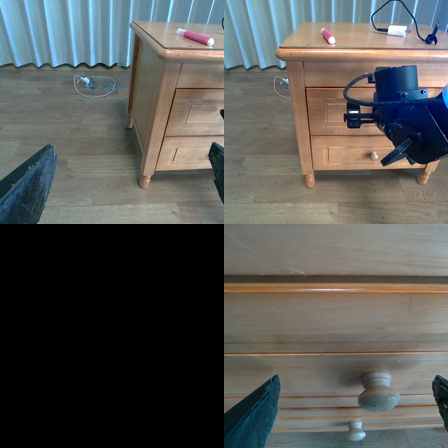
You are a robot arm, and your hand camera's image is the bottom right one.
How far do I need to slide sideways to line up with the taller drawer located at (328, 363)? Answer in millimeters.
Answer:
13 millimeters to the left, roughly.
